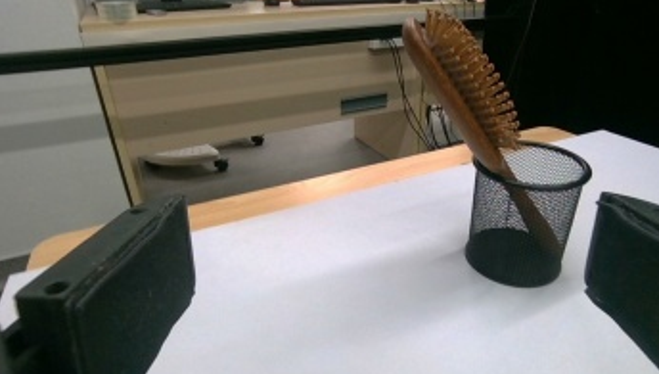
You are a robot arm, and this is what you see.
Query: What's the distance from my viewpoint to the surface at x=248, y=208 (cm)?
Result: 51.3 cm
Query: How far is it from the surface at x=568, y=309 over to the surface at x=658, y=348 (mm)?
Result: 284 mm
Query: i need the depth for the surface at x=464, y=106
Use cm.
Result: 28.2 cm
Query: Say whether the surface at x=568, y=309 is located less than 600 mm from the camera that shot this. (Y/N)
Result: Y
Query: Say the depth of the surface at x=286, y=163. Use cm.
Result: 209.2 cm
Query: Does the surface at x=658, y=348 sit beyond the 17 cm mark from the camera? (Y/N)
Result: N
